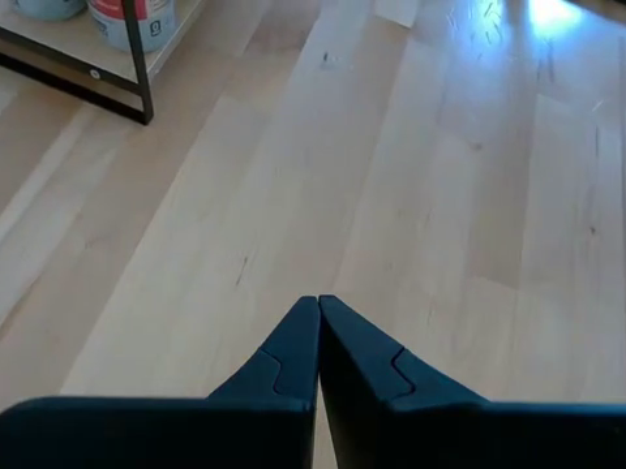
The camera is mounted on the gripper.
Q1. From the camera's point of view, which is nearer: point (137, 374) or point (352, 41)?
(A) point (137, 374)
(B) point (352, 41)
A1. A

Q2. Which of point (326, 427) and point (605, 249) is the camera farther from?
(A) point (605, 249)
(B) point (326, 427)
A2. A

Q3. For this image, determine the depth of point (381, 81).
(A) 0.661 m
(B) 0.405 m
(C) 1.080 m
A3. B

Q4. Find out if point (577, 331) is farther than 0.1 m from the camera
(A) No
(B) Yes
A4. B

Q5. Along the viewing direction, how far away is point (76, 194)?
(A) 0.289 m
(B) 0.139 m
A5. A

